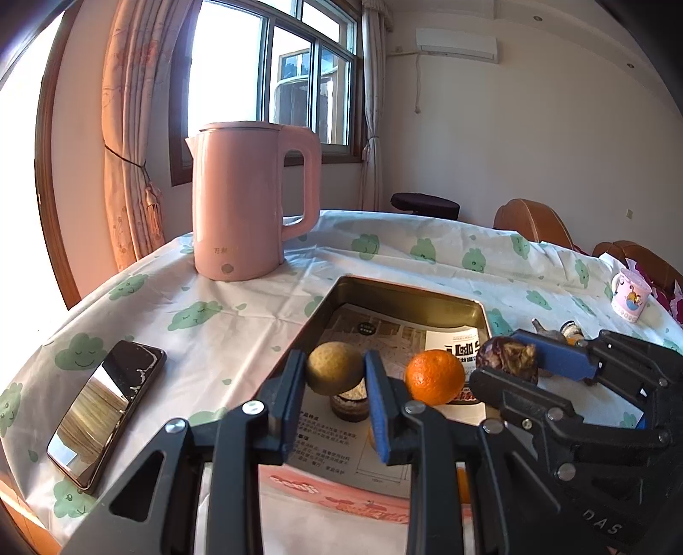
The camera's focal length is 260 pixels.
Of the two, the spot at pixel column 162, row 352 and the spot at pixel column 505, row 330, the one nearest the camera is the spot at pixel column 162, row 352.
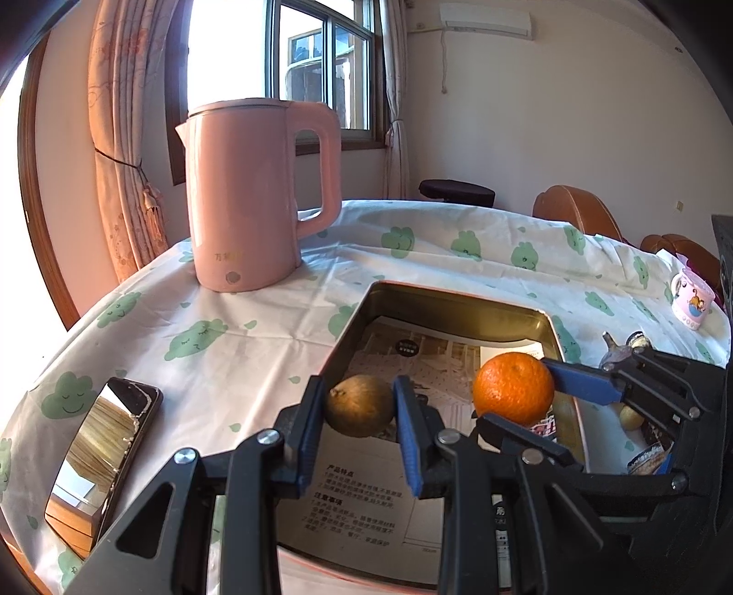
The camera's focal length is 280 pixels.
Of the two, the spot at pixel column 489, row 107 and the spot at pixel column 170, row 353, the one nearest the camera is the spot at pixel column 170, row 353.
